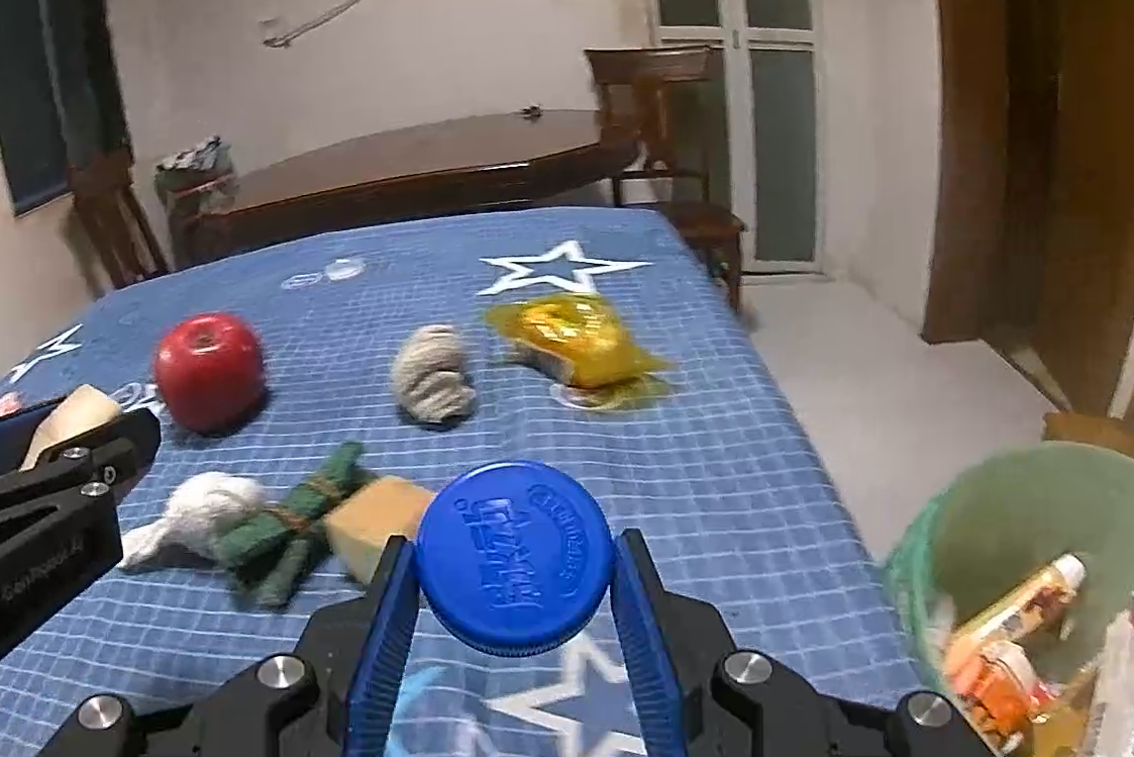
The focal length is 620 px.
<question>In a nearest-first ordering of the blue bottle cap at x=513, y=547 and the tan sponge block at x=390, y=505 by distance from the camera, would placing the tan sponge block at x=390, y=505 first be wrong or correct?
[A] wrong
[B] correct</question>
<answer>[A]</answer>
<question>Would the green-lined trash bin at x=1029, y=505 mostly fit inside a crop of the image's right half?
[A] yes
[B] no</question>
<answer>[A]</answer>
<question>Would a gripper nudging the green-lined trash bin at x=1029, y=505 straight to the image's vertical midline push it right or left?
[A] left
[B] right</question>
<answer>[A]</answer>
